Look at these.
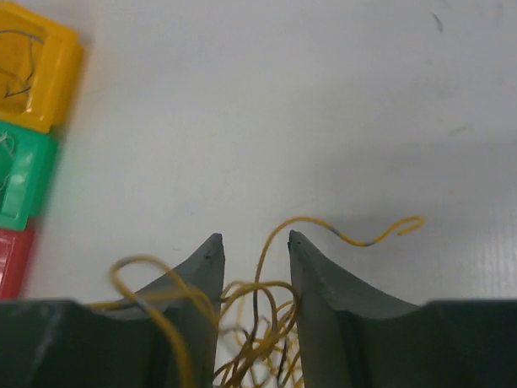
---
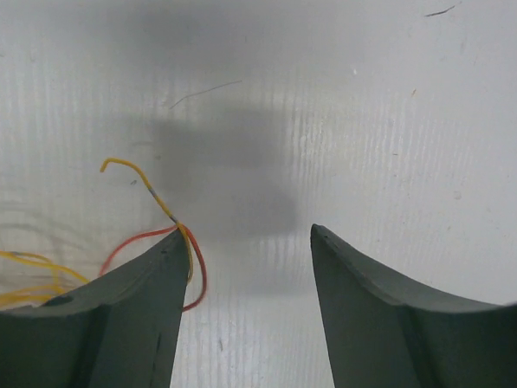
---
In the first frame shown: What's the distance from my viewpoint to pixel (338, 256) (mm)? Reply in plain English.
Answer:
Estimated at 219mm.
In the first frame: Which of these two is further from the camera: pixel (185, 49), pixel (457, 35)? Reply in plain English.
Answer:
Pixel (185, 49), it's more distant.
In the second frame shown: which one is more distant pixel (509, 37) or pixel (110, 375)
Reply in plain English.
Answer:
Pixel (509, 37) is further.
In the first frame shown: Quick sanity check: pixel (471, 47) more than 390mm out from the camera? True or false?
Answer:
false
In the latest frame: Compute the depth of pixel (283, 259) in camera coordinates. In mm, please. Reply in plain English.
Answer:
It's about 177mm away.
